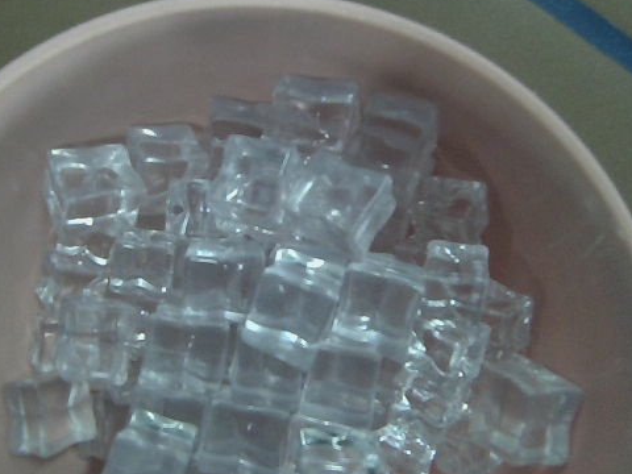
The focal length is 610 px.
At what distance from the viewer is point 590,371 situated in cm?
17.1

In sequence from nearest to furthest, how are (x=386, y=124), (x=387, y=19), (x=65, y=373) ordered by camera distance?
(x=387, y=19), (x=386, y=124), (x=65, y=373)

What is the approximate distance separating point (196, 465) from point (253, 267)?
0.066 metres

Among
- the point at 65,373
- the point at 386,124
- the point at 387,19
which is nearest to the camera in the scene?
the point at 387,19

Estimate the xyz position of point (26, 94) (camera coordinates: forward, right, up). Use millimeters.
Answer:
(143, -70, 35)

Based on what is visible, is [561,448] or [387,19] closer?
[387,19]

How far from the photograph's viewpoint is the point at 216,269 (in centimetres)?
17.9

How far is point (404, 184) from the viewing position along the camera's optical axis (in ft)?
0.590

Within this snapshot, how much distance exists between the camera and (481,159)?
17.5cm

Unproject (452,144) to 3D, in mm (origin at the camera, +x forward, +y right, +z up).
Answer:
(177, 39, 27)

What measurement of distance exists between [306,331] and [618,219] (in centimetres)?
8.5

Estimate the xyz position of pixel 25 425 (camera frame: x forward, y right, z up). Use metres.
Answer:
(0.197, -0.095, -0.062)

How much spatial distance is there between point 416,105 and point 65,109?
96mm

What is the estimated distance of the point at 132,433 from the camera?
0.171 meters

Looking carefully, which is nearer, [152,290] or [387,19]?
[387,19]

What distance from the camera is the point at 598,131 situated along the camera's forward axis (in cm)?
23.4

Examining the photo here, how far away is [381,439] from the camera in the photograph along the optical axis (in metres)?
0.195

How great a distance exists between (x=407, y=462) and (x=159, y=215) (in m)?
0.110

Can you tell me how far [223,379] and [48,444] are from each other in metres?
0.066

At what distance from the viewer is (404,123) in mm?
172

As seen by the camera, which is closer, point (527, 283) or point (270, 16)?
point (270, 16)

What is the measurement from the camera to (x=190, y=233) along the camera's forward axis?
0.184 m

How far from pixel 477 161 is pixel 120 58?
10.2 centimetres
